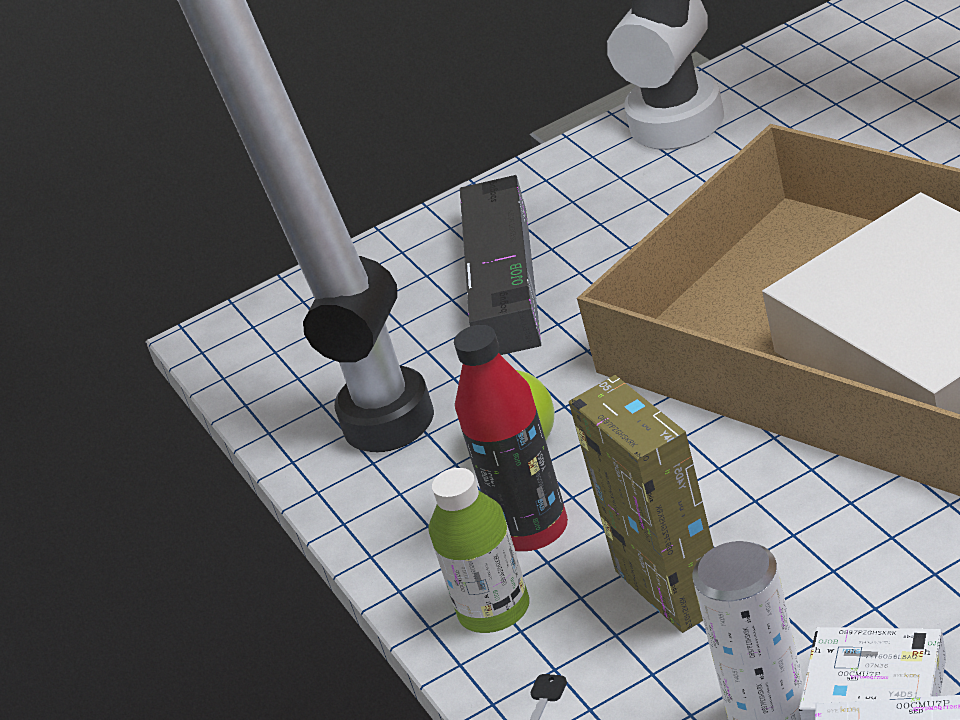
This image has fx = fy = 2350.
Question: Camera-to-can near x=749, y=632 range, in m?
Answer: 1.46 m.

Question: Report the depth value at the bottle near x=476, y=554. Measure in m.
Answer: 1.62 m.

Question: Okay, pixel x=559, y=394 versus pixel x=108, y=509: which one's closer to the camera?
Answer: Pixel x=559, y=394.

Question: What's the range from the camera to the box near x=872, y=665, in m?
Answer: 1.51 m.

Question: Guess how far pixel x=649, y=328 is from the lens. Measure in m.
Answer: 1.79 m.

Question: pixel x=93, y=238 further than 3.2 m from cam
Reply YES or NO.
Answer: YES.

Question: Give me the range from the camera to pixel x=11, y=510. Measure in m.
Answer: 3.54 m.

